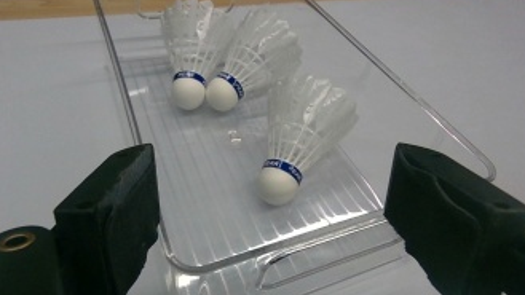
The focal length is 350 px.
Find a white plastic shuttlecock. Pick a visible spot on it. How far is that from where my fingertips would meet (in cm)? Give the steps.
Where the fingertips would meet: at (280, 186), depth ≈ 11.2 cm
White plastic shuttlecock: at (198, 27), depth ≈ 26.4 cm
Ahead = object depth - fingertip depth = 26.4 - 11.2 = 15.2 cm
Right of the fingertips ≈ -4.8 cm
Down from the fingertips ≈ -11.9 cm
Total distance = √(ahead² + right² + down²) = √(15.2² + (-4.8)² + (-11.9)²) = 19.9 cm
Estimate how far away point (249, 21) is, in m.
0.272
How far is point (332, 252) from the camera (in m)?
0.208
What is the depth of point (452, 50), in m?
0.415
